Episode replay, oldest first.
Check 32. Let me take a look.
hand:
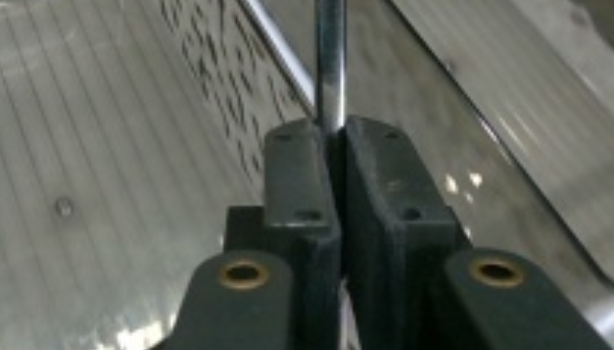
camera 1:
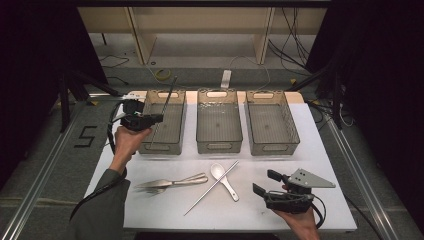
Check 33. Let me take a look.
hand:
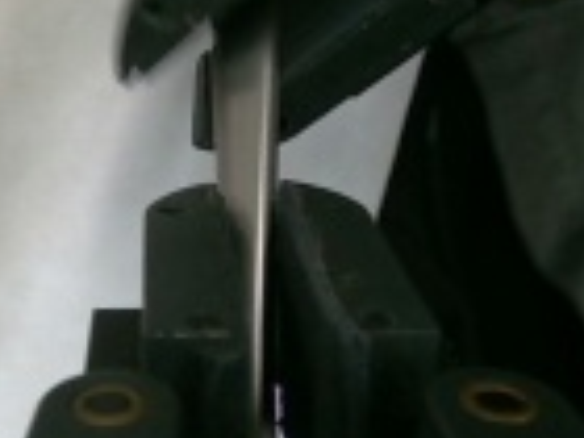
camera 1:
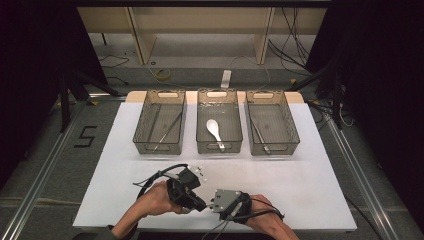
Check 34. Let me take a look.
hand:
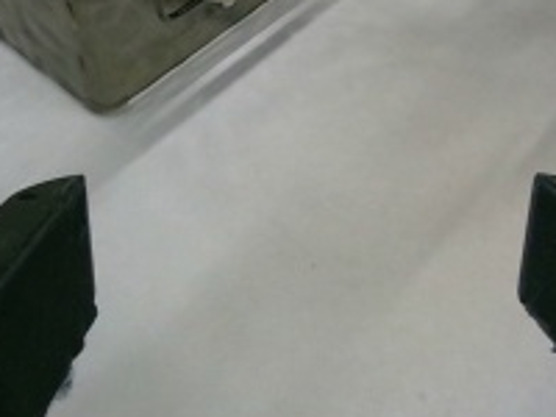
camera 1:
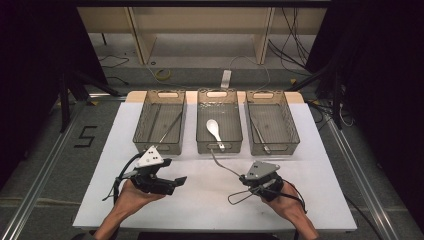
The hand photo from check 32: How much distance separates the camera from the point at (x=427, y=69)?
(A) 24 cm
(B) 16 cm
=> (A) 24 cm
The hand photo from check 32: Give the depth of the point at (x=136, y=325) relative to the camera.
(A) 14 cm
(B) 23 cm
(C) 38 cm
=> (B) 23 cm
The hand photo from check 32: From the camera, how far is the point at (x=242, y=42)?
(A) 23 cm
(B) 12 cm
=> (A) 23 cm
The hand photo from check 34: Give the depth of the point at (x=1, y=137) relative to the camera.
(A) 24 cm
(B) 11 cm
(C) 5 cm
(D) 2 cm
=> (A) 24 cm
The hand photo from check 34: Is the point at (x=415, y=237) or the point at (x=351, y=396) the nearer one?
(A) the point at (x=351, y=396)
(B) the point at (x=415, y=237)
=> (A) the point at (x=351, y=396)
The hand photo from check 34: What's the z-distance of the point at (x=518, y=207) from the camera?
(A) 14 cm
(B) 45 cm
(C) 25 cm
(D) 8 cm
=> (C) 25 cm
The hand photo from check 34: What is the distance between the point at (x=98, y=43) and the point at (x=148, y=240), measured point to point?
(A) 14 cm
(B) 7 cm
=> (B) 7 cm
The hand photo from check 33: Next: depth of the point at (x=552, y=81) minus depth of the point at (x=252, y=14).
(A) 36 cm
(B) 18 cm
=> (B) 18 cm
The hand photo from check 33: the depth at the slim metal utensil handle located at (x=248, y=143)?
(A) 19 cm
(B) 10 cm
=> (B) 10 cm
